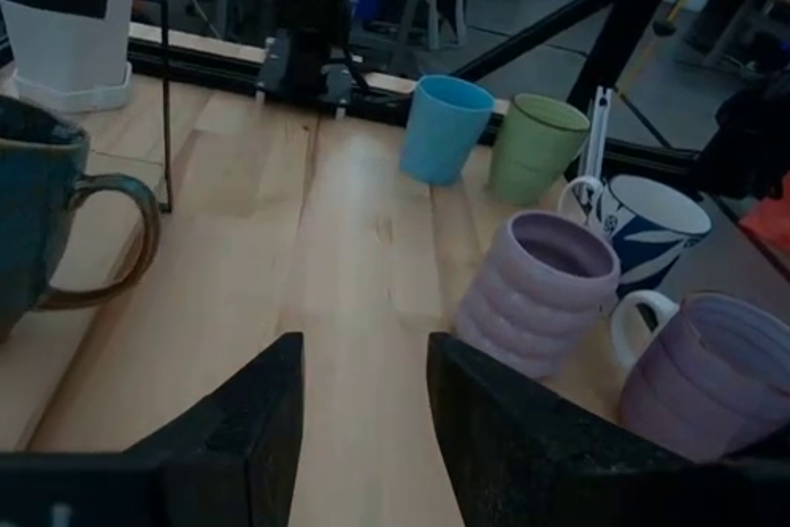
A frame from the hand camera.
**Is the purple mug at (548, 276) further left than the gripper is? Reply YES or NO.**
NO

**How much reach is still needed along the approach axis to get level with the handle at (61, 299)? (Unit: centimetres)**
14.6

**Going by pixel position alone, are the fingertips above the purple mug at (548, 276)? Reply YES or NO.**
NO

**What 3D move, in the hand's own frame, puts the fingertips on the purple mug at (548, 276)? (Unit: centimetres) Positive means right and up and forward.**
(13.1, -6.1, 21.3)

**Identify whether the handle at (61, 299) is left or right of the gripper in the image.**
left

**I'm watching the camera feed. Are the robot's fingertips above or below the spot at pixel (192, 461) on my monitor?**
above

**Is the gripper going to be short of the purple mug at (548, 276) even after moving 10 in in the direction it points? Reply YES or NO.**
NO

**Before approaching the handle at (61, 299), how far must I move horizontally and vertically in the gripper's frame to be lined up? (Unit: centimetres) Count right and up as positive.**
(-14.8, -4.8)

